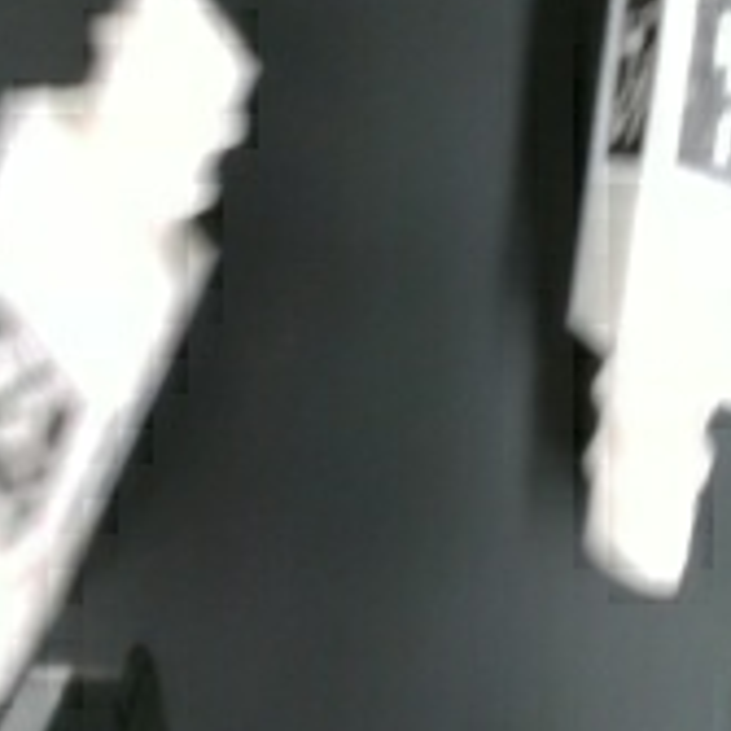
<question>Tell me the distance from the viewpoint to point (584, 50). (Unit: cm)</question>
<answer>14.4 centimeters.</answer>
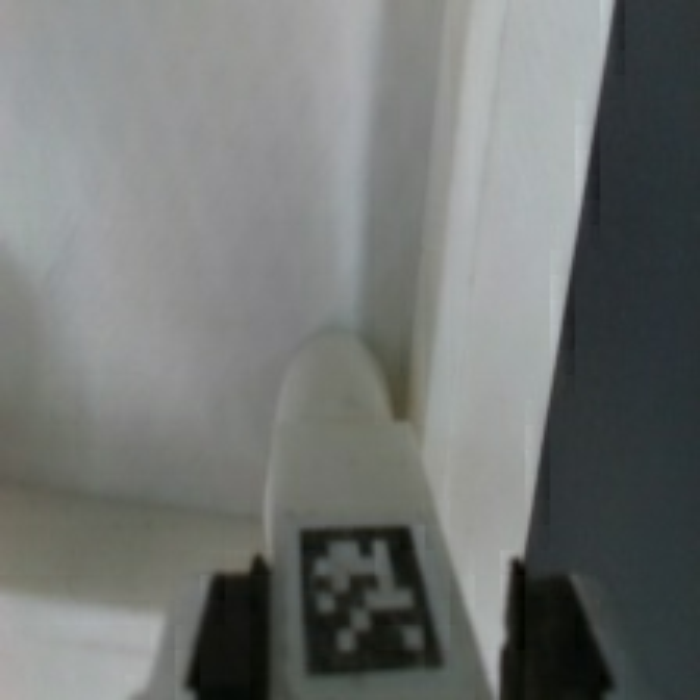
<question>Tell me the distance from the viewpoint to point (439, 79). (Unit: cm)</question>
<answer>12.2 centimeters.</answer>
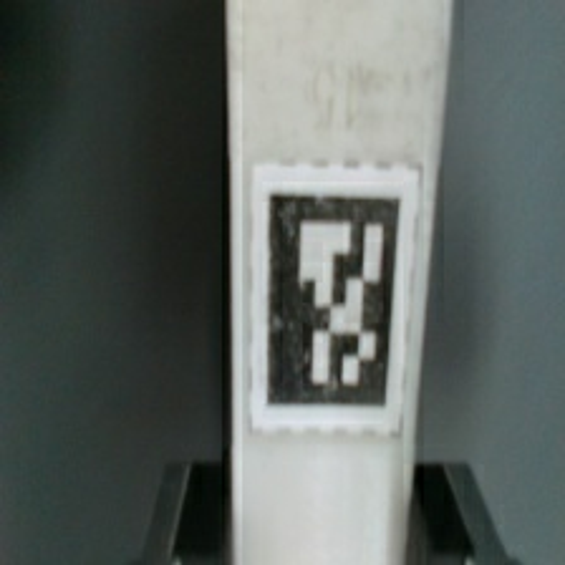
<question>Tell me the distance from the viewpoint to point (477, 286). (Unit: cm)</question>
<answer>11.0 centimeters.</answer>
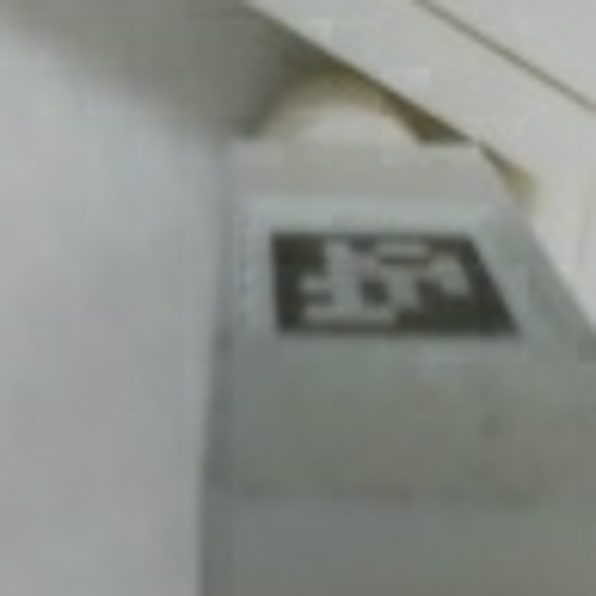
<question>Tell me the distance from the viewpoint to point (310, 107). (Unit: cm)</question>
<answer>13.0 centimeters.</answer>
